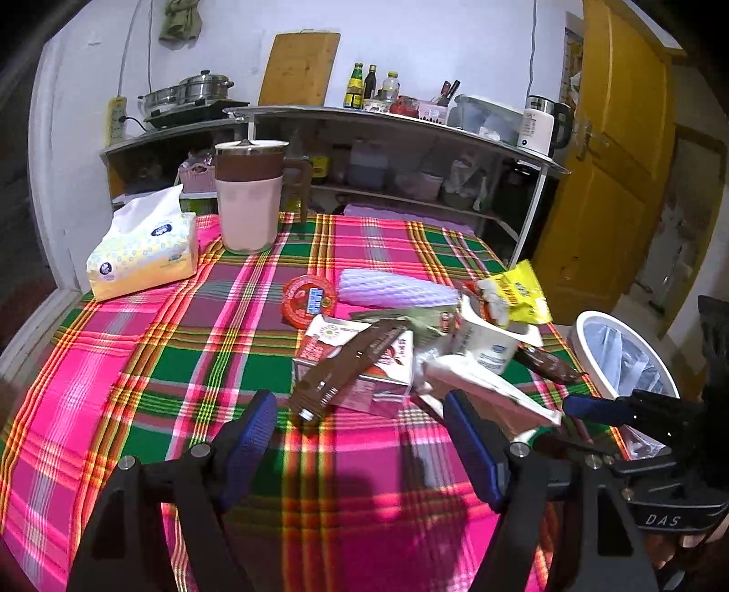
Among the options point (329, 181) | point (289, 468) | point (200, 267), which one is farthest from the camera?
point (329, 181)

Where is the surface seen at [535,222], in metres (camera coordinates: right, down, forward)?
(0.750, -0.415, 0.991)

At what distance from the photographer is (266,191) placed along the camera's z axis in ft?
0.932

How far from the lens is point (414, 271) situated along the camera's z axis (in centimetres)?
33.9

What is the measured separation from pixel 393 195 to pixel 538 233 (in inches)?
25.29

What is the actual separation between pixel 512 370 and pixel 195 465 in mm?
247

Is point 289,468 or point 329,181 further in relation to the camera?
point 329,181

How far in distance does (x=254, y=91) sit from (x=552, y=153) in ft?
4.160

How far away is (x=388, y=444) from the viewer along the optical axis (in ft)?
0.535

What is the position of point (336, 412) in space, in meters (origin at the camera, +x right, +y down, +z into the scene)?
(-0.017, 0.062, 0.177)

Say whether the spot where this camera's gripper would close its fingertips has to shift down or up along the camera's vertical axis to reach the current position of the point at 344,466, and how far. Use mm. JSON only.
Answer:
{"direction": "down", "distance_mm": 52}

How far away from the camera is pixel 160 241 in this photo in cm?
22.4

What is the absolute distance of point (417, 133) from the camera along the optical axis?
1065mm

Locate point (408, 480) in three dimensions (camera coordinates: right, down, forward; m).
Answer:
(0.028, 0.096, 0.145)

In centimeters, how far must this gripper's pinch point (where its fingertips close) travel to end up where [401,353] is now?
5.5

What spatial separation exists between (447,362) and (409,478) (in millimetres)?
74

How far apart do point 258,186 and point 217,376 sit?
0.211 m

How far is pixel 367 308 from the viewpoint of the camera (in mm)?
266

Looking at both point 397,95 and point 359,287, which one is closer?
point 359,287

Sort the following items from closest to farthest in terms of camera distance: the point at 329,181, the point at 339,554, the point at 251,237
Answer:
the point at 339,554 < the point at 251,237 < the point at 329,181

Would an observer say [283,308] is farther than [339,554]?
Yes

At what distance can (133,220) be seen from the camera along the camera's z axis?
231mm

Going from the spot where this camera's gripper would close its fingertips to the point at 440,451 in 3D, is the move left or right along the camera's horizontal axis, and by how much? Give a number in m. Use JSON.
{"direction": "right", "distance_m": 0.052}

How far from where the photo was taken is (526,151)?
69.0cm

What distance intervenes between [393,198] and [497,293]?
3.370ft

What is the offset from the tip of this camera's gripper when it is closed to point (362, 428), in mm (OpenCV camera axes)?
(1, 36, 40)

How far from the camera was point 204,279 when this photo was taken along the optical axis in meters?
0.269
